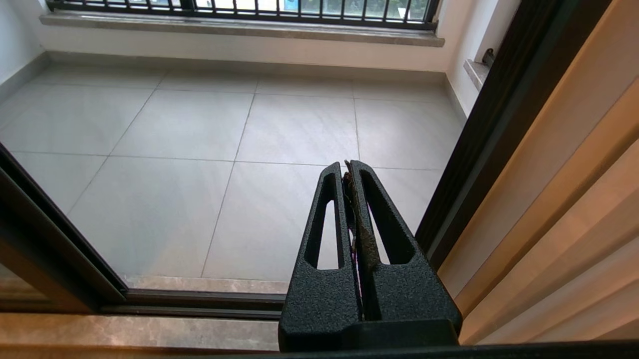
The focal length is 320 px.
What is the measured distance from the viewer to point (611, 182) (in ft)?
1.187

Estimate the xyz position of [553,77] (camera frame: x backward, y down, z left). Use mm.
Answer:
(-401, -136, -296)

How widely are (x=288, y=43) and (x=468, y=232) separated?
1632 millimetres

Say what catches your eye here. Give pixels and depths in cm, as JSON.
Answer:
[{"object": "door track", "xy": [199, 303], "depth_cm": 103.5}]

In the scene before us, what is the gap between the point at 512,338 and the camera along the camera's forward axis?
1.808ft

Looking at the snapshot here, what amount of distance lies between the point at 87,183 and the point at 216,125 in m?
0.623

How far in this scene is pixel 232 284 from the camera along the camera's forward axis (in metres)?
1.102

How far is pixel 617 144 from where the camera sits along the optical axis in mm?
362

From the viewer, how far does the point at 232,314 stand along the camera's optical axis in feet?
3.302

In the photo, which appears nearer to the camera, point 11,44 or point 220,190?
point 220,190

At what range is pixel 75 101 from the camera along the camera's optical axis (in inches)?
67.73

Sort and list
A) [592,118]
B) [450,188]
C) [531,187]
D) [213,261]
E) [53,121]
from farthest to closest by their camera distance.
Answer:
1. [53,121]
2. [213,261]
3. [450,188]
4. [531,187]
5. [592,118]

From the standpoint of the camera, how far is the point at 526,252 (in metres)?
0.517

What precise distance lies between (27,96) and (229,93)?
3.547 ft

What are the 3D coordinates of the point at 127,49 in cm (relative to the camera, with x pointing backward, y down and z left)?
(-190.6, -80.9, 116.2)

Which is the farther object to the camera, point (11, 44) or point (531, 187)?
point (11, 44)

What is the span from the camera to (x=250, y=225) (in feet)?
4.167

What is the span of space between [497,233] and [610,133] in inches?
8.89
